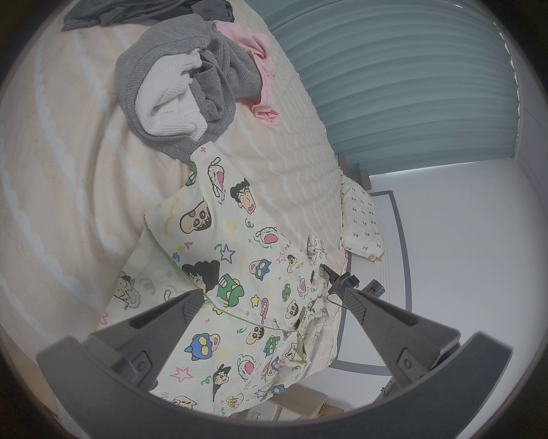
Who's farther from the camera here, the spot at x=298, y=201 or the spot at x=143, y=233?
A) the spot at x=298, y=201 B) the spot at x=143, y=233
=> A) the spot at x=298, y=201
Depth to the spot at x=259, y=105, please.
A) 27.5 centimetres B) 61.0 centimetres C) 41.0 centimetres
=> A) 27.5 centimetres
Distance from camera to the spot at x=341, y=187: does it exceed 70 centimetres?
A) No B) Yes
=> B) Yes
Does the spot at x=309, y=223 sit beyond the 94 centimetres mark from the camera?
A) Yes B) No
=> B) No
